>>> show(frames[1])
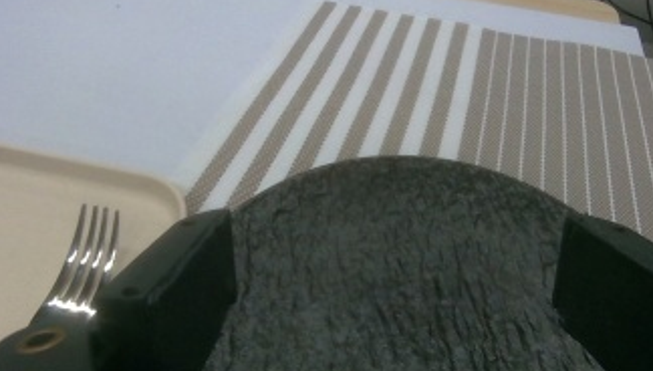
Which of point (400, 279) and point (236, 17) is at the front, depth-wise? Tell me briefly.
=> Closer: point (400, 279)
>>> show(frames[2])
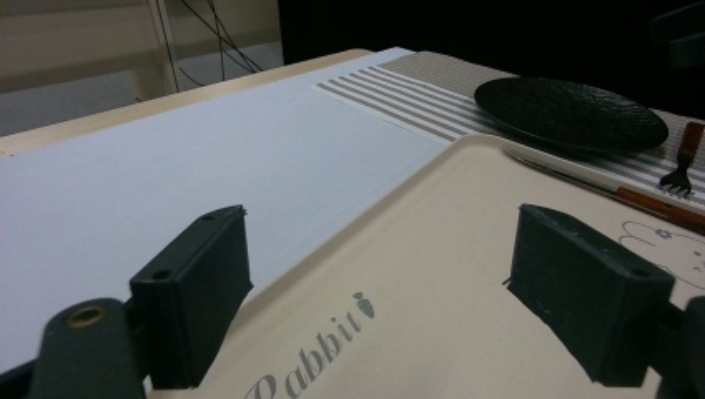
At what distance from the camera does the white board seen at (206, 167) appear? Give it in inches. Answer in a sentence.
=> The camera is 12.9 inches from the white board seen at (206, 167).
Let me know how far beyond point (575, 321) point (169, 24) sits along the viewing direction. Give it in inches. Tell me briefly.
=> Roughly 54.1 inches farther from the camera.
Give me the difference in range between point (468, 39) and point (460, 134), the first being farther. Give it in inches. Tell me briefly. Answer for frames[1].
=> Roughly 2.9 inches farther from the camera.
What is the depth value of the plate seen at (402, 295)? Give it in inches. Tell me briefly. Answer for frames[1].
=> Maybe 7.2 inches.
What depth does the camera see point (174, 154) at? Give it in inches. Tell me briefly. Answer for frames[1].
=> 10.1 inches from the camera.
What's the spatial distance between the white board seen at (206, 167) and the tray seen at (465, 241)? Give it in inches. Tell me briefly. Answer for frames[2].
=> Best guess: 9.2 inches.
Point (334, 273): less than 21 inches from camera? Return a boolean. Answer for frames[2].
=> True
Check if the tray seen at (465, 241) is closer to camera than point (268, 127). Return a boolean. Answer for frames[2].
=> True
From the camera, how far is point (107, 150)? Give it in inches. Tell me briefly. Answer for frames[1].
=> Roughly 10.2 inches.
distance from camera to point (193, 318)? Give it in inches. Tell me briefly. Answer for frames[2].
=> Estimated at 2.7 inches.
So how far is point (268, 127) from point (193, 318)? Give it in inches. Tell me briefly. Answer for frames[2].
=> ~13.9 inches
